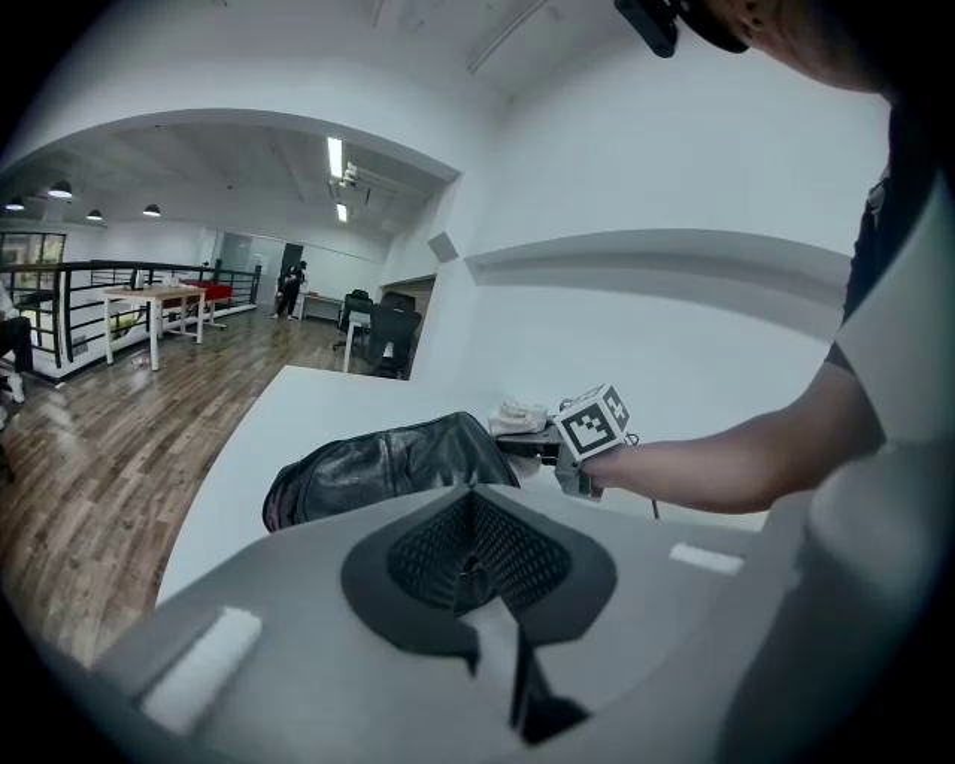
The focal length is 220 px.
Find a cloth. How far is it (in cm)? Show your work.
Location: (515, 418)
Edges: (489, 419), (547, 413)
Span in the image = sqrt((547 - 489)^2 + (419 - 413)^2) = 58 px
Real span ≈ 9.4 cm
Distance = focal length * real span / span in the image = 220 * 9.4 / 58 = 35.7 cm
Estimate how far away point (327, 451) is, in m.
0.315
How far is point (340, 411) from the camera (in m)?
0.525
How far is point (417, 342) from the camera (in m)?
2.508
